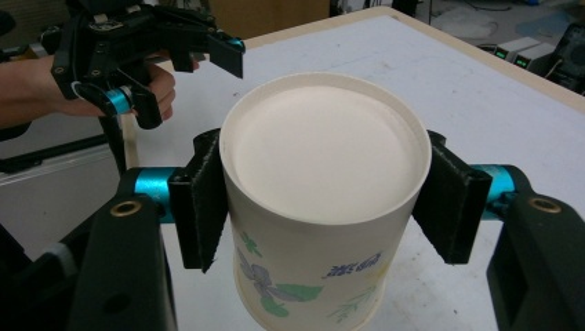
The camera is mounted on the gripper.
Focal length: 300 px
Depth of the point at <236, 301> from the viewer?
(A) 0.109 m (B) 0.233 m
(B) 0.233 m
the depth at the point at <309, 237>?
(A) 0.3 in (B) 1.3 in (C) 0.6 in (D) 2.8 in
(D) 2.8 in
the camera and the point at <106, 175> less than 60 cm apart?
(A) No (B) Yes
(A) No
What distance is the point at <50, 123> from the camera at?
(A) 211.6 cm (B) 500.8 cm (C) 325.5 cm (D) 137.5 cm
(D) 137.5 cm
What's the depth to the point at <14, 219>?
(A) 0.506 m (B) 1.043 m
(B) 1.043 m
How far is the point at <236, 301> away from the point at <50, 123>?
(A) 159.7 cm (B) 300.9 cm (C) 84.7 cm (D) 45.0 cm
(A) 159.7 cm
